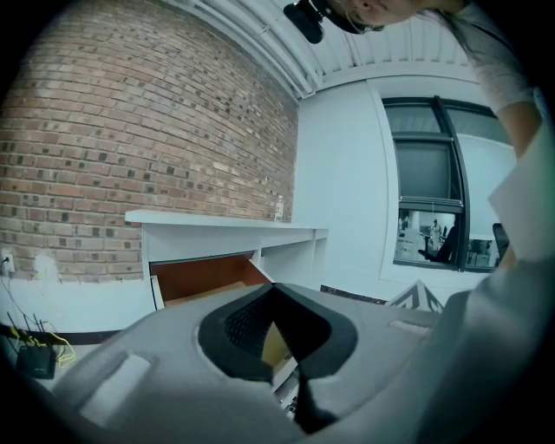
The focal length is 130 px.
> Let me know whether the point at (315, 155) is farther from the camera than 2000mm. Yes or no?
No
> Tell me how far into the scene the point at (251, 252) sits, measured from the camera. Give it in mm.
The camera is 416mm from the point at (251, 252).
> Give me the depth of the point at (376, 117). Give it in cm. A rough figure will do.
Looks like 101cm.
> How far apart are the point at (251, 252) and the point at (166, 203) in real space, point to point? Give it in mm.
Looks like 583mm.
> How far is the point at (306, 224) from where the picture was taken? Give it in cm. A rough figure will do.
Around 149cm.
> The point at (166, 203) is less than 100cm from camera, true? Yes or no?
Yes
